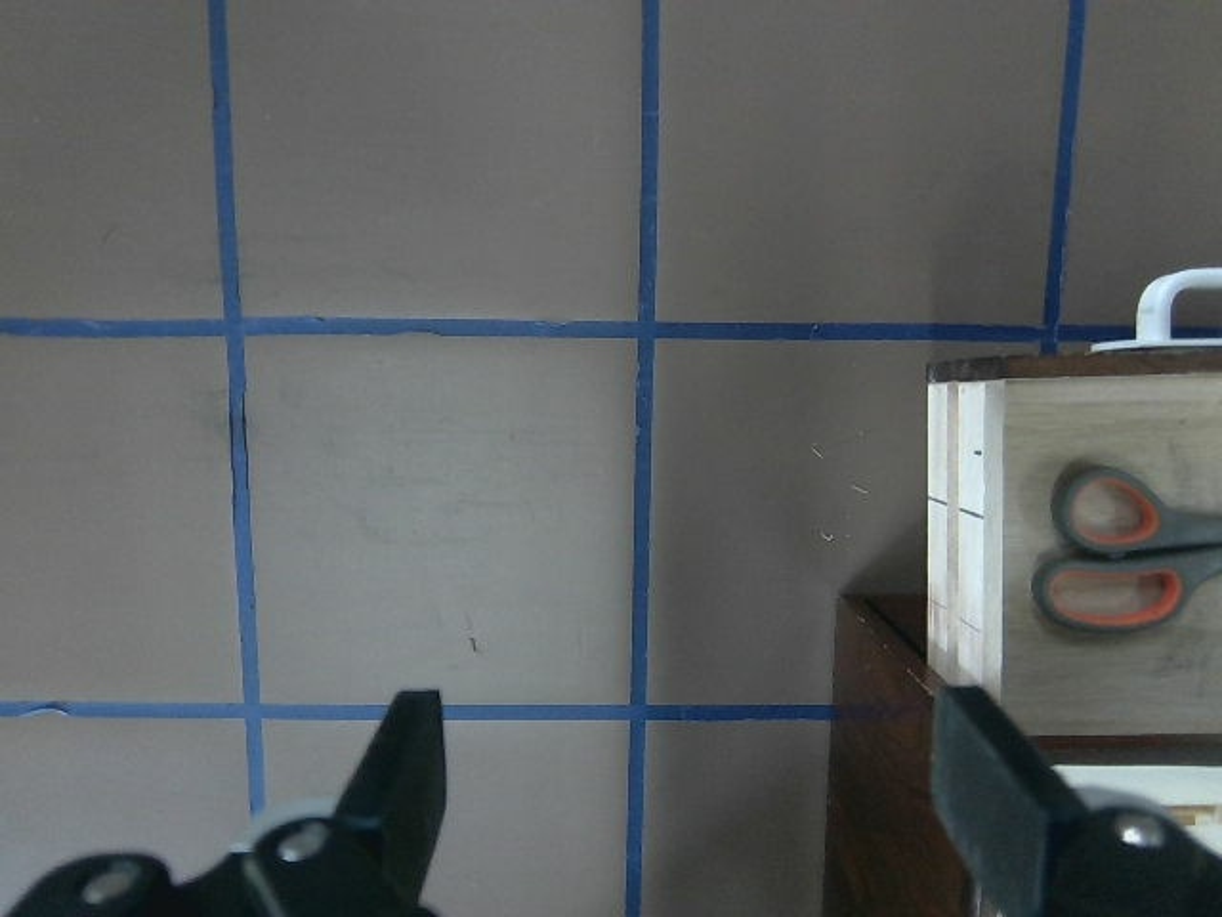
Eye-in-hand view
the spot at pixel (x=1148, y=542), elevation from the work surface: 13.3 cm
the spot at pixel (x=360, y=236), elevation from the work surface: 0.0 cm
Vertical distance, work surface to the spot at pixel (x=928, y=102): 0.0 cm
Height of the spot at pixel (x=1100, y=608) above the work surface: 13.0 cm
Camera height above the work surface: 52.8 cm
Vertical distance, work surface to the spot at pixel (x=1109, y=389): 12.7 cm
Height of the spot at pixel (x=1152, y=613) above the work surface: 13.3 cm
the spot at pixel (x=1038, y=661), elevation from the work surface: 12.8 cm
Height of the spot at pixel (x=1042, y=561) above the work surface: 12.5 cm
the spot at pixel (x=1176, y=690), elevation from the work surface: 13.6 cm
